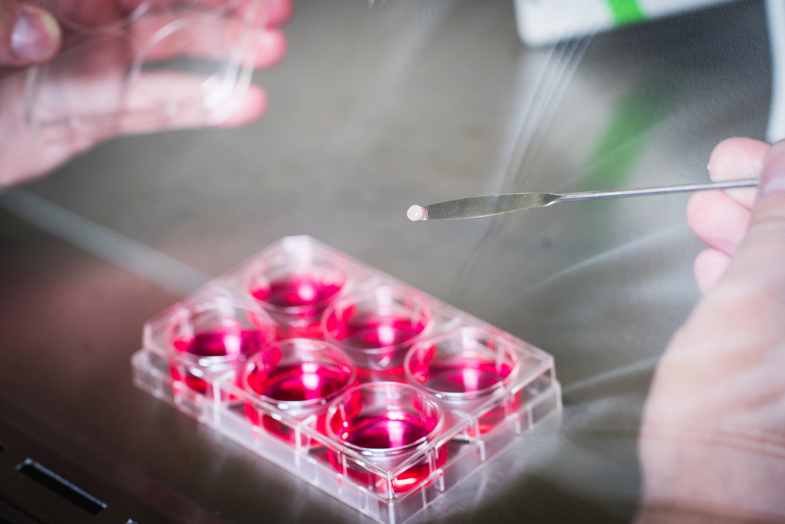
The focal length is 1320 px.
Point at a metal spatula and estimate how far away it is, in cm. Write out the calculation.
Location: (544, 199)
Edges: (406, 213), (756, 180)
Apparent span = sqrt((756 - 406)**2 + (213 - 180)**2) = 352 px
True span ~ 10.0 cm
Distance = focal length * true span / apparent span = 1320 * 10.0 / 352 = 37.5 cm
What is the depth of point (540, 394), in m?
0.399
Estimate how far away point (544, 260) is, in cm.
42.3
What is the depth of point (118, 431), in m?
0.407
